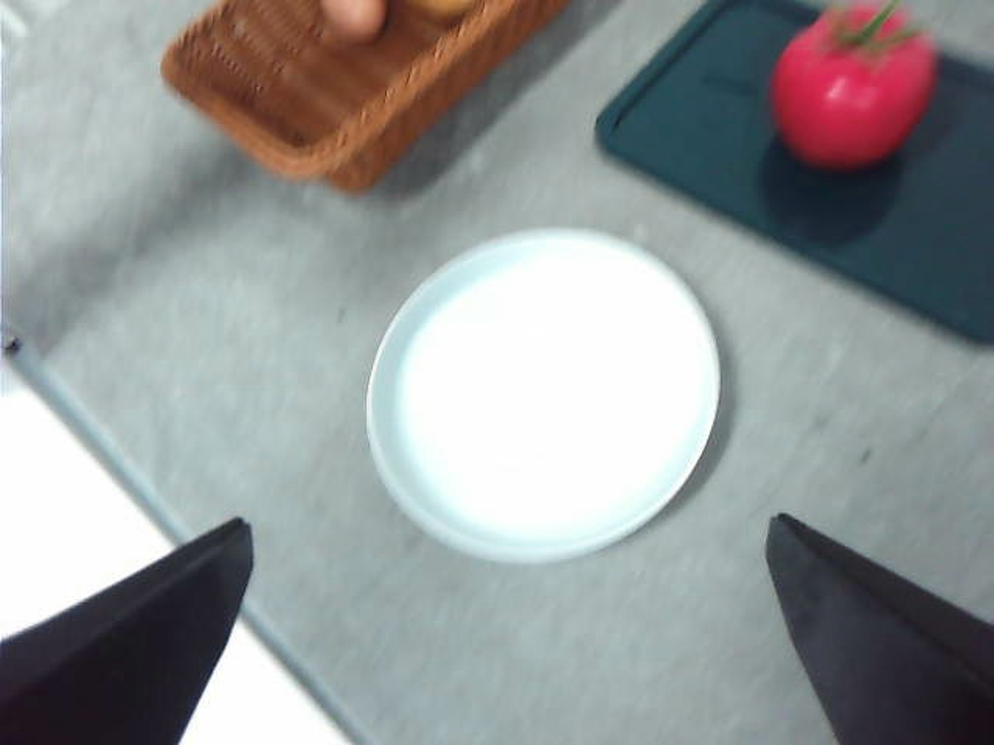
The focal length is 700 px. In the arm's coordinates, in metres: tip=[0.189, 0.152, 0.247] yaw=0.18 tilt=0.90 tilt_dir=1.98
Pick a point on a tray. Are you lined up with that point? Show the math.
Tray: at (932, 218)
Where the gripper would land if lowered straight down: (641, 670)
Error right in the picture ≈ 0.169 m
Error up in the picture ≈ 0.215 m
Picture right, in the arm's axes = (cos(yaw), sin(yaw)) = (cos(0.18), sin(0.18)) = (0.984, 0.179)
Picture up, in the arm's axes = (-sin(yaw), cos(yaw)) = (-0.179, 0.984)
Move = error right · picture right + error up · picture up = 0.169 · (0.984, 0.179) + 0.215 · (-0.179, 0.984) = (0.128, 0.242) m
Goal = tip + move = (0.189, 0.152) + (0.128, 0.242) = (0.317, 0.394) m
Length of the move = √(0.128² + 0.242²) = 0.274 m
Lined up (within 0.02 m)? 0.274 ≥ 0.02, so no
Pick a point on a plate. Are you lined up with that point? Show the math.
Plate: at (544, 391)
Where the gripper would land if lowered straight down: (641, 670)
Error right in the picture ≈ -0.039 m
Error up in the picture ≈ 0.137 m
Picture right, in the arm's axes = (cos(yaw), sin(yaw)) = (cos(0.18), sin(0.18)) = (0.984, 0.179)
Picture up, in the arm's axes = (-sin(yaw), cos(yaw)) = (-0.179, 0.984)
Move = error right · picture right + error up · picture up = -0.039 · (0.984, 0.179) + 0.137 · (-0.179, 0.984) = (-0.063, 0.128) m
Goal = tip + move = (0.189, 0.152) + (-0.063, 0.128) = (0.126, 0.280) m
Length of the move = √((-0.063)² + 0.128²) = 0.143 m
Lined up (within 0.02 m)? 0.143 ≥ 0.02, so no
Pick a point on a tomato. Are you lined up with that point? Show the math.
Tomato: at (853, 90)
Where the gripper would land if lowered straight down: (641, 670)
Error right in the picture ≈ 0.129 m
Error up in the picture ≈ 0.253 m
Picture right, in the arm's axes = (cos(yaw), sin(yaw)) = (cos(0.18), sin(0.18)) = (0.984, 0.179)
Picture up, in the arm's axes = (-sin(yaw), cos(yaw)) = (-0.179, 0.984)
Move = error right · picture right + error up · picture up = 0.129 · (0.984, 0.179) + 0.253 · (-0.179, 0.984) = (0.082, 0.272) m
Goal = tip + move = (0.189, 0.152) + (0.082, 0.272) = (0.271, 0.424) m
Length of the move = √(0.082² + 0.272²) = 0.284 m
Lined up (within 0.02 m)? 0.284 ≥ 0.02, so no
